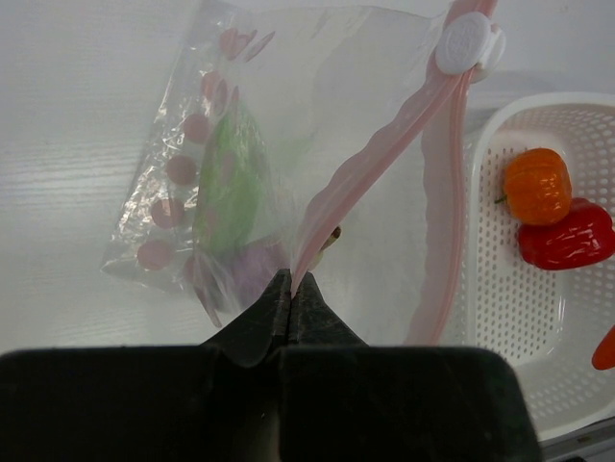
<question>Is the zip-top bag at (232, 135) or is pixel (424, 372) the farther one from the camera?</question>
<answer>the zip-top bag at (232, 135)</answer>
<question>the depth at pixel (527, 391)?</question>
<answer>roughly 45.6 cm</answer>
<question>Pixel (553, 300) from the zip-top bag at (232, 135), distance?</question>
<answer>roughly 45.3 cm</answer>
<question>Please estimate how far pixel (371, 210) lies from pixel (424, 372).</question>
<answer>roughly 37.1 cm</answer>
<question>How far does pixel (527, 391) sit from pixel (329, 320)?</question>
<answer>roughly 47.7 cm</answer>
